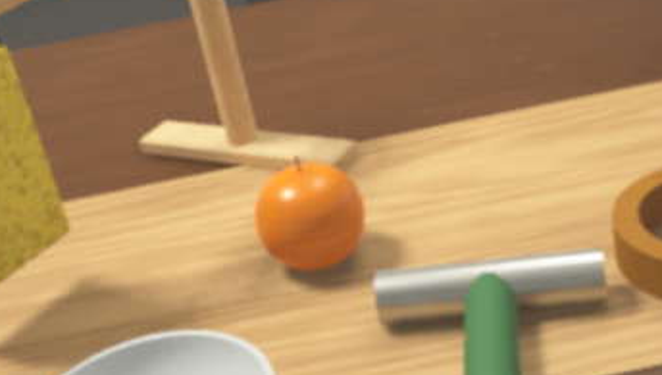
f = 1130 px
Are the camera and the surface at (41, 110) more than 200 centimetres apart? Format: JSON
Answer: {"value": false}
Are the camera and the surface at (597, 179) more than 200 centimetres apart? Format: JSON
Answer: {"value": false}
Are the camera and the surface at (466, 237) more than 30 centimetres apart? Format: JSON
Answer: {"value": true}
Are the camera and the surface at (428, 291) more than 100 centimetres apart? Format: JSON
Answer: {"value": false}
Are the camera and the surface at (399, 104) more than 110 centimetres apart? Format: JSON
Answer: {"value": false}
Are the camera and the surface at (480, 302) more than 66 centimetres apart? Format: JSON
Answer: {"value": false}
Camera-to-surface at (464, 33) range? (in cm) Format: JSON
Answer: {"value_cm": 88.3}
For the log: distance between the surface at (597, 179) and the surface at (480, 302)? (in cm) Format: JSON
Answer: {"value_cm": 16.2}
